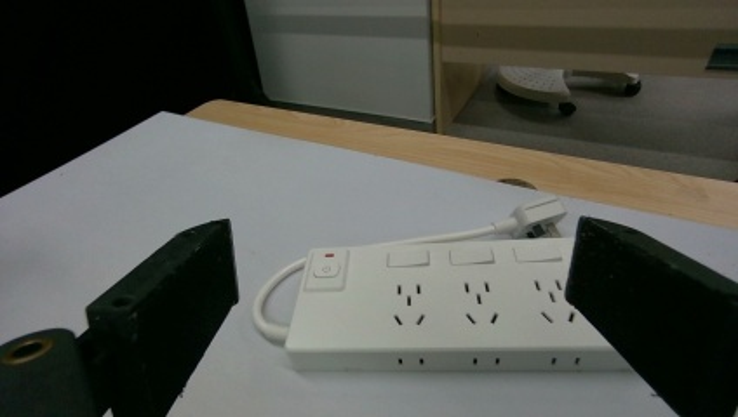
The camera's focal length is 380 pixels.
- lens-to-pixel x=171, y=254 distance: 76 millimetres.
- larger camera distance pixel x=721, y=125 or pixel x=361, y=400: Pixel x=721, y=125.
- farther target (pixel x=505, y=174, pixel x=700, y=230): Pixel x=505, y=174.
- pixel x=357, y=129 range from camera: 522 millimetres.
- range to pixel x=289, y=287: 295 millimetres.
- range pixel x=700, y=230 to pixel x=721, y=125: 1575 millimetres.
